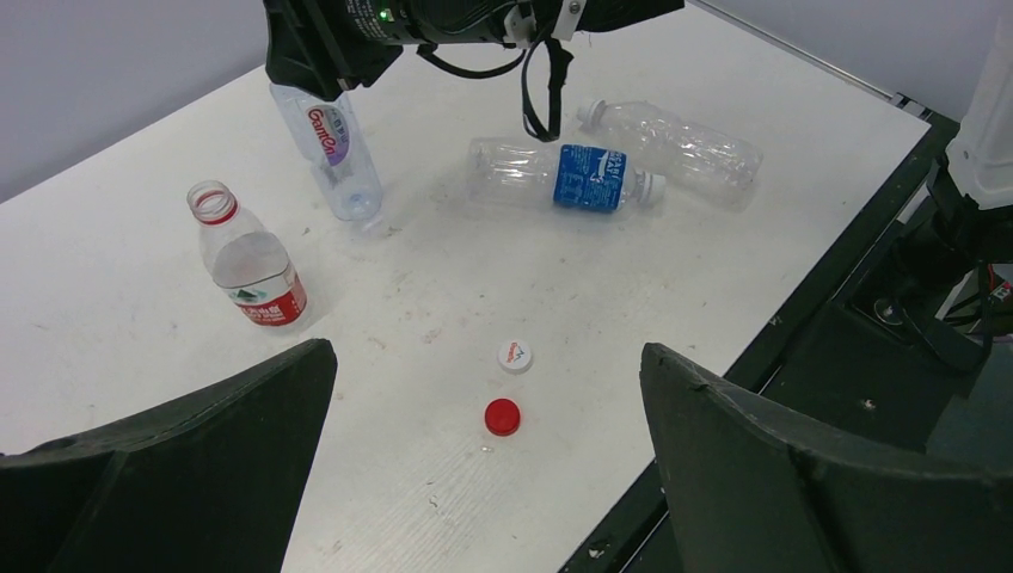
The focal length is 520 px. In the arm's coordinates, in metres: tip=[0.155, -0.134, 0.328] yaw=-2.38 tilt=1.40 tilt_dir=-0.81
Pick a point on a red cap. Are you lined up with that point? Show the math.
Red cap: at (501, 411)
Going straight down, the gripper lands at: (490, 504)
Offset right in the image ≈ 0.008 m
Offset up in the image ≈ 0.077 m
Image right, in the arm's axes = (cos(yaw), sin(yaw)) = (cos(-2.38), sin(-2.38)) = (-0.724, -0.690)
Image up, in the arm's axes = (-sin(yaw), cos(yaw)) = (0.690, -0.724)
Move = offset right × image right + offset up × image up = 0.008 × (-0.724, -0.690) + 0.077 × (0.690, -0.724) = (0.047, -0.061) m
Goal = tip + move = (0.155, -0.134) + (0.047, -0.061) = (0.202, -0.195) m
Distance to move = √(0.047² + (-0.061)²) = 0.077 m
Lined up (within 0.02 m)? 0.077 ≥ 0.02, so no
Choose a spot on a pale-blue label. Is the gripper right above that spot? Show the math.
Pale-blue label: at (593, 166)
Going straight down, the gripper lands at: (490, 504)
Offset right in the image ≈ 0.100 m
Offset up in the image ≈ 0.325 m
Image right, in the arm's axes = (cos(yaw), sin(yaw)) = (cos(-2.38), sin(-2.38)) = (-0.724, -0.690)
Image up, in the arm's axes = (-sin(yaw), cos(yaw)) = (0.690, -0.724)
Move = offset right × image right + offset up × image up = 0.100 × (-0.724, -0.690) + 0.325 × (0.690, -0.724) = (0.152, -0.304) m
Goal = tip + move = (0.155, -0.134) + (0.152, -0.304) = (0.307, -0.438) m
Distance to move = √(0.152² + (-0.304)²) = 0.340 m
Lined up (within 0.02 m)? 0.340 ≥ 0.02, so no
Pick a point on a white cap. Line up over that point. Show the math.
White cap: at (515, 357)
Going straight down, the gripper lands at: (490, 504)
Offset right in the image ≈ 0.021 m
Offset up in the image ≈ 0.128 m
Image right, in the arm's axes = (cos(yaw), sin(yaw)) = (cos(-2.38), sin(-2.38)) = (-0.724, -0.690)
Image up, in the arm's axes = (-sin(yaw), cos(yaw)) = (0.690, -0.724)
Move = offset right × image right + offset up × image up = 0.021 × (-0.724, -0.690) + 0.128 × (0.690, -0.724) = (0.073, -0.107) m
Goal = tip + move = (0.155, -0.134) + (0.073, -0.107) = (0.228, -0.241) m
Distance to move = √(0.073² + (-0.107)²) = 0.130 m
Lined up to begin with (within 0.02 m)? 0.130 ≥ 0.02, so no
